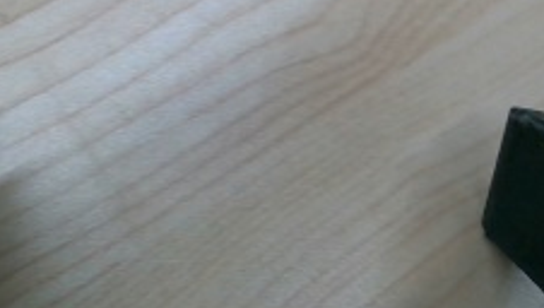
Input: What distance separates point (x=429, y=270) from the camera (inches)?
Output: Around 3.9 in.
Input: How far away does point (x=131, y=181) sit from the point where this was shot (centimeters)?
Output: Approximately 9.5 cm.
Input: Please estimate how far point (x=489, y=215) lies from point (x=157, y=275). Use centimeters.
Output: I'd say 6.0 cm.
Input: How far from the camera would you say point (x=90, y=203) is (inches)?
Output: 3.6 in.
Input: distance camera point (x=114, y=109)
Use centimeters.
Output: It's 9.9 cm away.
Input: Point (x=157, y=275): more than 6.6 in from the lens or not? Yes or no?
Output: no
